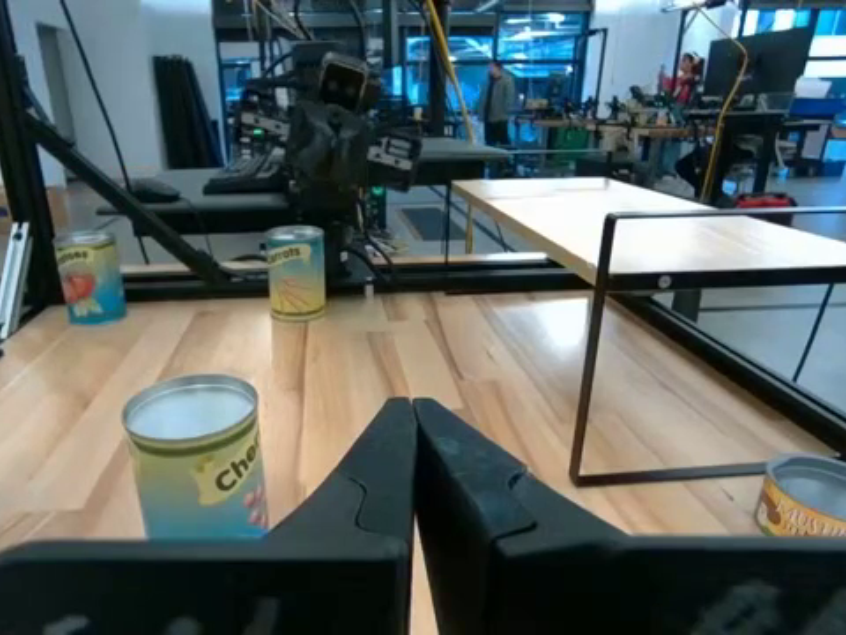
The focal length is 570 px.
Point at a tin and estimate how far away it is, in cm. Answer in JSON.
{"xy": [822, 500], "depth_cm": 32.3}
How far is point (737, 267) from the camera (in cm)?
32.8
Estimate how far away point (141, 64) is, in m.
4.618
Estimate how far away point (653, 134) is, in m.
3.990
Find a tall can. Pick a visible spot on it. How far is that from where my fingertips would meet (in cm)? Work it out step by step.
Where the fingertips would meet: pixel (417, 419), depth ≈ 10.9 cm
Tall can: pixel (90, 276), depth ≈ 64.4 cm
Ahead = object depth - fingertip depth = 64.4 - 10.9 = 53.5 cm
Right of the fingertips ≈ -31.8 cm
Down from the fingertips ≈ -7.1 cm
Total distance = sqrt(ahead^2 + right^2 + down^2) = sqrt(53.5^2 + (-31.8)^2 + (-7.1)^2) = 62.6 cm
